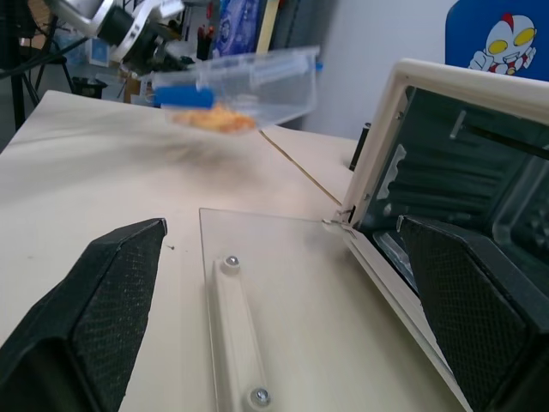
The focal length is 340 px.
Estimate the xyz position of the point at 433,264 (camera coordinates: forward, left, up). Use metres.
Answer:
(0.083, -0.041, -0.015)

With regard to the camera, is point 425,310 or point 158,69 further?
point 158,69

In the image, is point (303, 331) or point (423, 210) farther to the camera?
point (423, 210)

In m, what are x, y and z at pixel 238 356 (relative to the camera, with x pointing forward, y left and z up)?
(0.189, 0.017, -0.085)

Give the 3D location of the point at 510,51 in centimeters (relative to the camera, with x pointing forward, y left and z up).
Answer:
(52.5, -37.9, 24.2)

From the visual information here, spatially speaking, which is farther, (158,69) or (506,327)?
(158,69)

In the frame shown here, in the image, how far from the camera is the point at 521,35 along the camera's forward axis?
0.51 metres

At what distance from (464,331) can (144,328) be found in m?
0.07

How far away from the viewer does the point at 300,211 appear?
415 millimetres

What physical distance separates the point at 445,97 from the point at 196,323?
0.27 metres

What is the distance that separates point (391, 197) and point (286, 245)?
112 millimetres

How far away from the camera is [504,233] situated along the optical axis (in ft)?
1.28

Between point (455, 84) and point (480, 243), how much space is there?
0.20 meters

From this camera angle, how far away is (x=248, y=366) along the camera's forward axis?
7.29 inches

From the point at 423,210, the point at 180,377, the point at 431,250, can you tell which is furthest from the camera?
the point at 423,210

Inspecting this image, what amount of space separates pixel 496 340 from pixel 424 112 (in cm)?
27.0

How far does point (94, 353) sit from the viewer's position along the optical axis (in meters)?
0.06

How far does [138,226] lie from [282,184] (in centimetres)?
40.3

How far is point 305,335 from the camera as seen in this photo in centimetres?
23.3

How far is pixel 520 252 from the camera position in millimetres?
366

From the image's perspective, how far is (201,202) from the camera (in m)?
0.38

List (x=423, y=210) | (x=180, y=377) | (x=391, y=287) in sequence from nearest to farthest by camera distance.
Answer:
(x=180, y=377) → (x=391, y=287) → (x=423, y=210)

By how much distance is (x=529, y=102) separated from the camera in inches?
7.26
